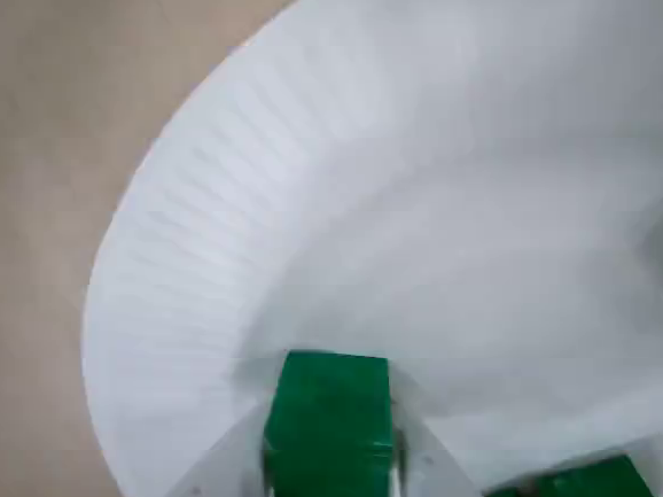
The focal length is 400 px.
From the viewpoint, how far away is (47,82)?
0.093 metres

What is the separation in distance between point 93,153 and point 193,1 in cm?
4.4

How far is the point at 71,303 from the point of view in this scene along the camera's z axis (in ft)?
0.375

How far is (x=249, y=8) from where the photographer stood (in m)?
0.089

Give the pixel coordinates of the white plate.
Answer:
(411, 192)

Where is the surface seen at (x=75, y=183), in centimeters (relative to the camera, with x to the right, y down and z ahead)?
(-6.9, -1.8, 10.2)

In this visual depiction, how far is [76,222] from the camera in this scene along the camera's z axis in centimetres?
10.5

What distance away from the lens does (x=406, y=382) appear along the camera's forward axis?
11.7cm

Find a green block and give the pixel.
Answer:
[332, 426]

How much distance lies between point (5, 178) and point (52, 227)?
0.017 metres

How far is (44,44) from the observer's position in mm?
90

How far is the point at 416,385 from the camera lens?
0.384ft

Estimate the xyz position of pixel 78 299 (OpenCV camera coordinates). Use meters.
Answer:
(-0.077, 0.015, 0.114)

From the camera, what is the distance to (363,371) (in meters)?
0.108
